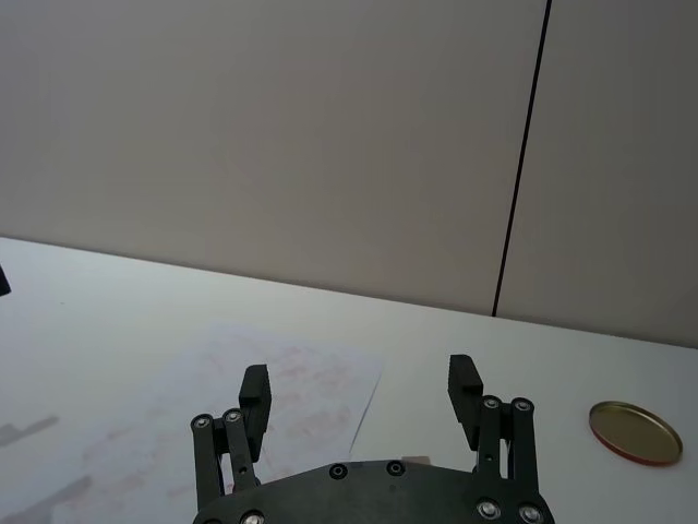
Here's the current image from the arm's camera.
Query: Quick one: depth of the spot at (x=229, y=110)?
A: 0.80 metres
B: 0.52 metres
C: 0.34 metres
D: 0.23 metres
Result: B
Query: Depth of the spot at (x=143, y=426) from the viewer?
A: 0.21 metres
B: 0.36 metres
C: 0.59 metres
Result: B
Query: What's the camera's distance to the spot at (x=493, y=485)?
A: 0.06 metres
B: 0.16 metres
C: 0.10 metres
Result: C
Query: Depth reading at the spot at (x=322, y=191)?
A: 0.53 metres
B: 0.30 metres
Result: A
Query: Let me know the depth of the spot at (x=213, y=357).
A: 0.78 metres
B: 0.25 metres
C: 0.44 metres
Result: C
Query: Which is further into the scene, the spot at (x=112, y=276) or the spot at (x=346, y=396)?
A: the spot at (x=346, y=396)
B: the spot at (x=112, y=276)
Result: B
